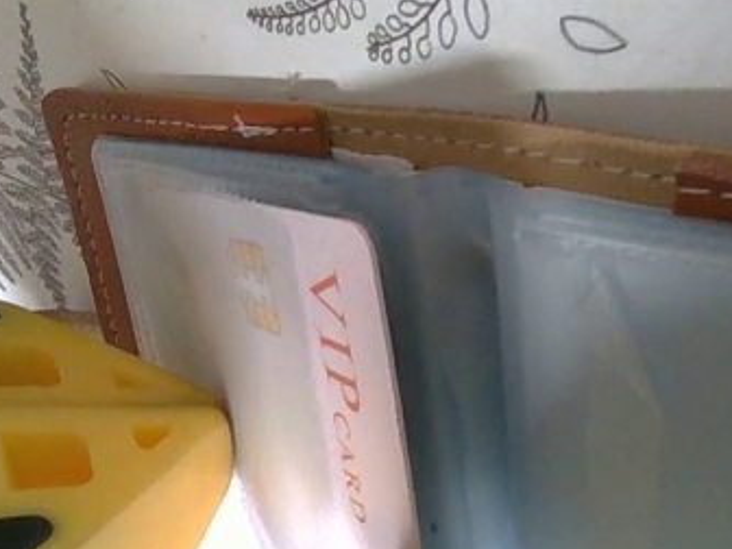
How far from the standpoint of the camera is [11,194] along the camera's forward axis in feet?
0.529

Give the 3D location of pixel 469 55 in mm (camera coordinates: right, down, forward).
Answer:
(11, -23, 88)

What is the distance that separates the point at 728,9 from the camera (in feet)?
0.230

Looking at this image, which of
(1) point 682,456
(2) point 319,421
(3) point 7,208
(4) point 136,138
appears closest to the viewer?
(1) point 682,456

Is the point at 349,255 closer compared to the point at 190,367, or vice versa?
the point at 349,255

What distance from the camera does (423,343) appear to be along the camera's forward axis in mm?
97

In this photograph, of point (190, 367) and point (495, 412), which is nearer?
point (495, 412)

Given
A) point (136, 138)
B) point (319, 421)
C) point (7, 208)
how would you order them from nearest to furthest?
point (319, 421) → point (136, 138) → point (7, 208)

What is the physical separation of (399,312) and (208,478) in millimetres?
44

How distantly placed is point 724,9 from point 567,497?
0.053 metres

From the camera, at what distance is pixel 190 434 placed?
0.390 ft

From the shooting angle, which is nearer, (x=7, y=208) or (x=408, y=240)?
(x=408, y=240)

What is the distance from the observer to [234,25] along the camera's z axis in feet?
0.352

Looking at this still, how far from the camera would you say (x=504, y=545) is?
0.103 metres

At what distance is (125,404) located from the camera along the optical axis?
0.389ft

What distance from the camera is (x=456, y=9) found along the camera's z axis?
8.7cm

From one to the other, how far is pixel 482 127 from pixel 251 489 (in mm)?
72

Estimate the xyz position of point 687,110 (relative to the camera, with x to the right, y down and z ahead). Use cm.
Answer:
(2.9, -1.5, 7.6)

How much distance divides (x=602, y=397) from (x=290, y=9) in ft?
0.185

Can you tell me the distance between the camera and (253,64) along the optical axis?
0.354ft

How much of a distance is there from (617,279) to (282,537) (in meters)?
0.072

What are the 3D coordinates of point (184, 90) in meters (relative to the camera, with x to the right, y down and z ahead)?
(-0.025, -0.025, 0.118)
